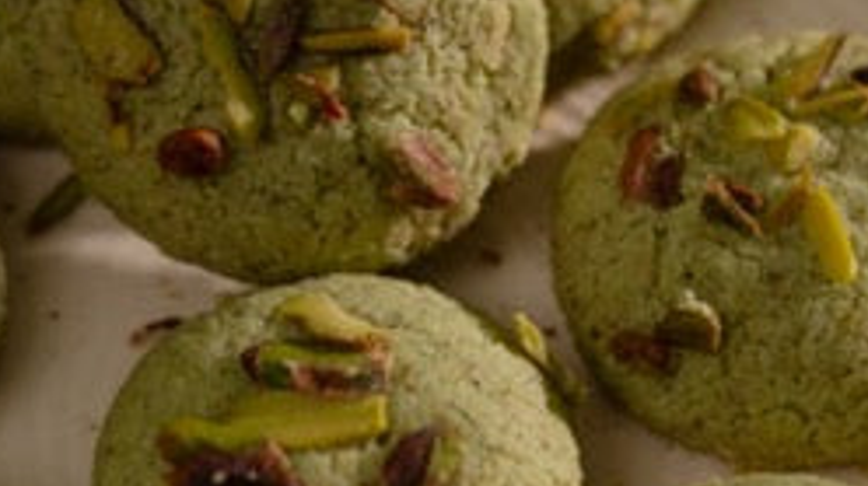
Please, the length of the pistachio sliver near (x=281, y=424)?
2.1 centimeters
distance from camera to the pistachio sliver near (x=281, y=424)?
38.3 centimeters
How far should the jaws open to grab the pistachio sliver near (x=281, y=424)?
0.5 centimeters
